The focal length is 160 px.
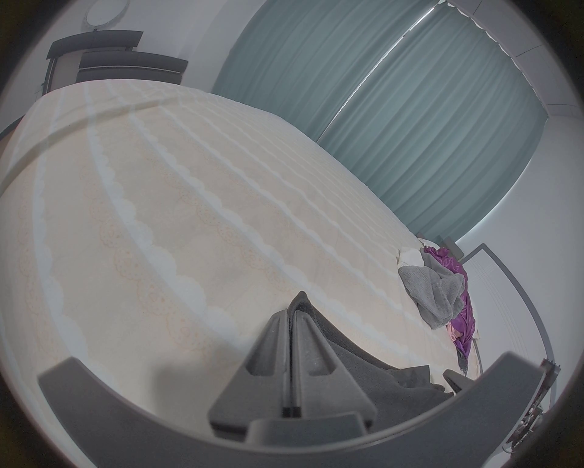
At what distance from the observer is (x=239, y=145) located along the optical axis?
0.272 m

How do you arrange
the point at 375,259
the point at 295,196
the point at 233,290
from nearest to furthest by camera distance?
the point at 233,290 < the point at 295,196 < the point at 375,259

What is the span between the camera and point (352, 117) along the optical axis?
1108 mm

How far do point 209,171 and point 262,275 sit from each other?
14.4 centimetres

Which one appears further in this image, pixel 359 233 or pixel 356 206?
pixel 356 206

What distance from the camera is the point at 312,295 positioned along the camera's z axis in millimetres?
144

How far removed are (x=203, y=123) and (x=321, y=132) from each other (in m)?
1.311

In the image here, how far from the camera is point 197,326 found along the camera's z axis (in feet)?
0.257

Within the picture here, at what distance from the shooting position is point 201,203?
0.139 meters

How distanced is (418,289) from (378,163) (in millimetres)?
1285

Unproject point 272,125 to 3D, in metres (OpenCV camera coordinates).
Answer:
(-0.083, -0.469, 0.602)

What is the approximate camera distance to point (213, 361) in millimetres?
70

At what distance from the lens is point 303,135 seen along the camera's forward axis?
3.321 feet

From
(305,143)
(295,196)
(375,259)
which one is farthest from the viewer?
(305,143)

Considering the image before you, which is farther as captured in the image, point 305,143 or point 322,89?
point 322,89

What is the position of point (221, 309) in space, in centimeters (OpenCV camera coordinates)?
(-4.7, 5.0, 9.4)

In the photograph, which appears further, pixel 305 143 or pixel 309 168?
pixel 305 143

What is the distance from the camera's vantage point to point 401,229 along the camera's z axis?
0.756 metres

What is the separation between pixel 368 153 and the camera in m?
1.196

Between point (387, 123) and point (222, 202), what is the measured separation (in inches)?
59.54

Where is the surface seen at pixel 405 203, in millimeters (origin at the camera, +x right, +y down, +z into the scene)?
(1049, -276, 1239)

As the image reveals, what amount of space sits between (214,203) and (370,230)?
358 mm

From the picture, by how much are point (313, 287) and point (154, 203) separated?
0.166 m
